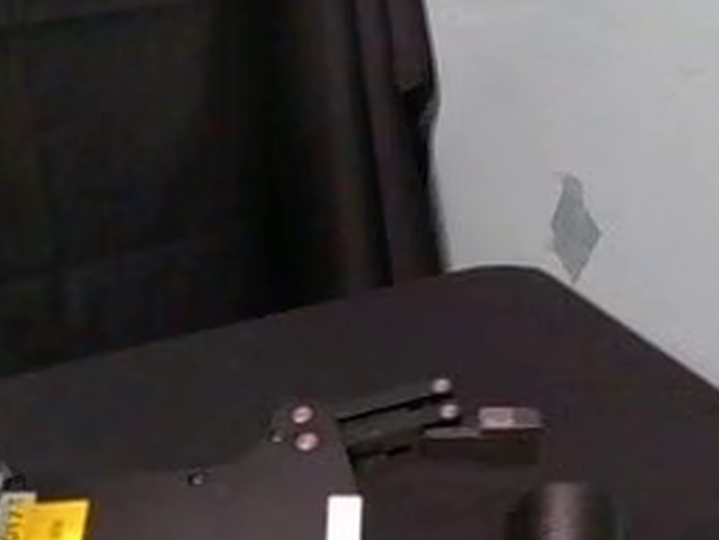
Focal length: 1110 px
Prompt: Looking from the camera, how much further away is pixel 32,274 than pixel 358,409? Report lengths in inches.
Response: Approx. 24.0 in

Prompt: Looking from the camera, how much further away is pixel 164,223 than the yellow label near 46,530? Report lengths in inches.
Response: Approx. 26.1 in

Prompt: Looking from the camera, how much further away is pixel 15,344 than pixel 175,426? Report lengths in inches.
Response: Approx. 11.6 in

